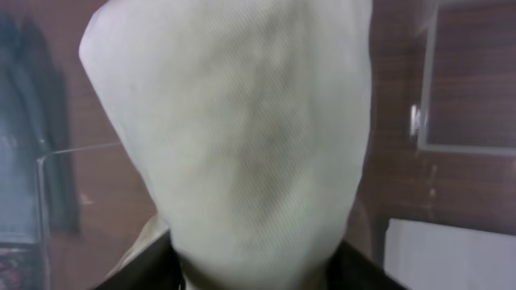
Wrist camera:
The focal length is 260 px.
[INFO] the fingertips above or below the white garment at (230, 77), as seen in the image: Below.
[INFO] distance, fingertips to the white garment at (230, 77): 5.9 centimetres.
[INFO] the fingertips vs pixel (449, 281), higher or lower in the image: Higher.
